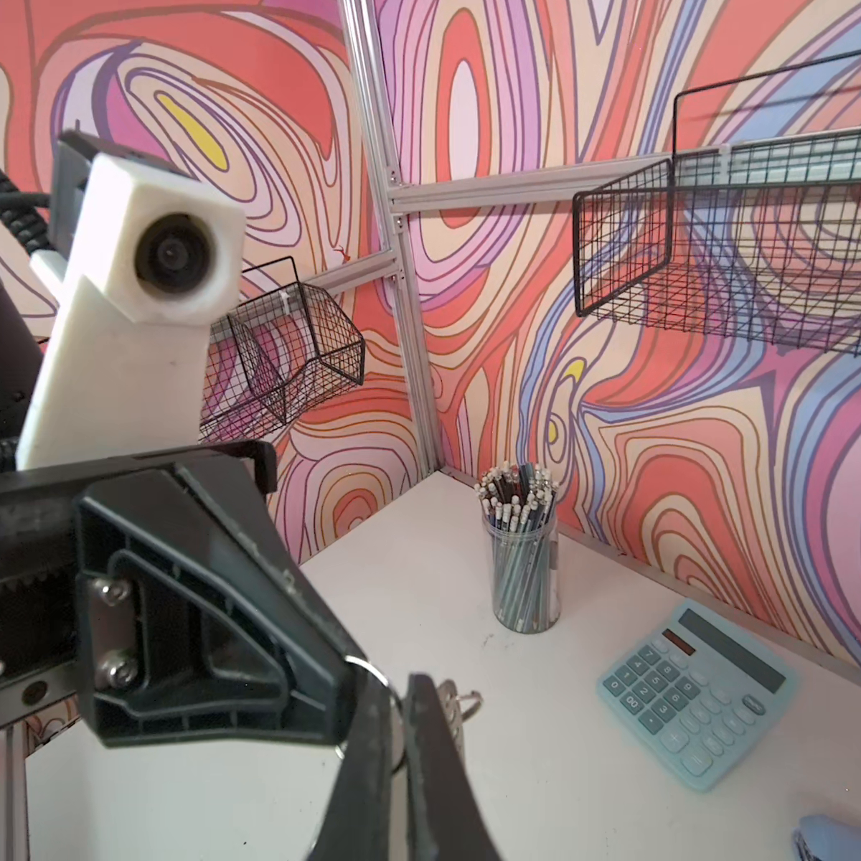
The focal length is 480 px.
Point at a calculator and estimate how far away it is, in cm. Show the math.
Position in the image: (701, 689)
Edges: (645, 745), (750, 635)
Apparent span = √((750 − 645)² + (745 − 635)²) = 152 px
Actual span ≈ 15.6 cm
Depth = focal length × actual span / apparent span = 480 × 15.6 / 152 = 49.3 cm
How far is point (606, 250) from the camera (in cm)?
53.6
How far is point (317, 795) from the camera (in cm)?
48.5
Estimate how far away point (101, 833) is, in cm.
49.6
